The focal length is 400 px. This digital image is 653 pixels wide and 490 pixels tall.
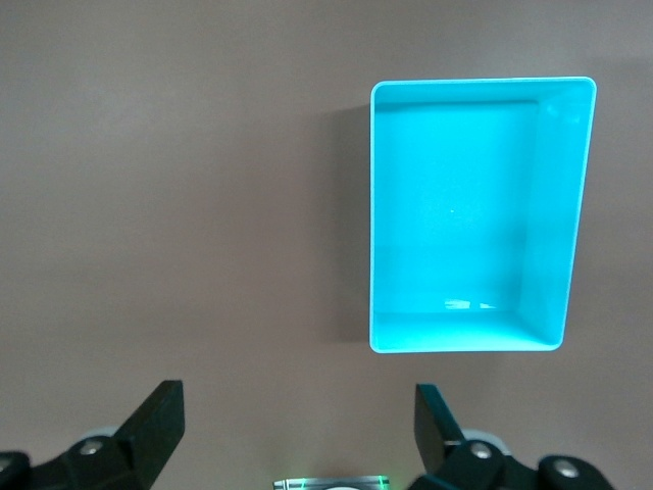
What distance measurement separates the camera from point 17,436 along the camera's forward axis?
2.167 ft

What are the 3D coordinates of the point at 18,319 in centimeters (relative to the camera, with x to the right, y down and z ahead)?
(-48.3, 11.3, 60.9)

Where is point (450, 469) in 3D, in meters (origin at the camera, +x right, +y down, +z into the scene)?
(0.030, 0.055, 0.097)

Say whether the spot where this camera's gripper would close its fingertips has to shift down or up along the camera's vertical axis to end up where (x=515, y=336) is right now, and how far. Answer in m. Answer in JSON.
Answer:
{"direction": "down", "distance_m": 0.059}

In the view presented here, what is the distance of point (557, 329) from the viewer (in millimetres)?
496

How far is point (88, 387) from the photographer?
636 millimetres

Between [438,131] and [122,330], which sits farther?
[122,330]

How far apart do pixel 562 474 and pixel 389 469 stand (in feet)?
2.166

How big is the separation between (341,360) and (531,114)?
444 millimetres

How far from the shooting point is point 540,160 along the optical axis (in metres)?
0.524

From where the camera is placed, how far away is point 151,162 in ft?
1.799

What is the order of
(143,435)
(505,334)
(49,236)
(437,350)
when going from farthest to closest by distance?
(49,236), (505,334), (437,350), (143,435)

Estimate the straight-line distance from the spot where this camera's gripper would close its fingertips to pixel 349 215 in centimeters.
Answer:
41.3

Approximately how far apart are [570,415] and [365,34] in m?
0.660

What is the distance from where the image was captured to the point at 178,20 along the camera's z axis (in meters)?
0.505

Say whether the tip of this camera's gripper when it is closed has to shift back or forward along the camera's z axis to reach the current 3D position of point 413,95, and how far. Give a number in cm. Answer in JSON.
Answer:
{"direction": "forward", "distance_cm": 30.7}

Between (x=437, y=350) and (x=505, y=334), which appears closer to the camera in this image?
(x=437, y=350)

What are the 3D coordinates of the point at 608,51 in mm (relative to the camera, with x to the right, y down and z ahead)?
(360, -251, 504)

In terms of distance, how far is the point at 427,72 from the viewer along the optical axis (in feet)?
1.688

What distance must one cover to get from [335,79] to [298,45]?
6.3cm

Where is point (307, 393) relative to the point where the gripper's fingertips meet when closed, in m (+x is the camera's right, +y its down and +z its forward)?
(-0.023, 0.176, 0.469)

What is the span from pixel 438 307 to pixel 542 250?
16.3 cm

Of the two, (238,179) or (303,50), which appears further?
(238,179)

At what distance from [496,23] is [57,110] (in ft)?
1.948

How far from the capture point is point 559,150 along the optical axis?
48.2 cm

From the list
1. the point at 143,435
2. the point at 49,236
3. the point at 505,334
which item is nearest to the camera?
the point at 143,435

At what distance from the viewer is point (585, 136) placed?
43.7cm
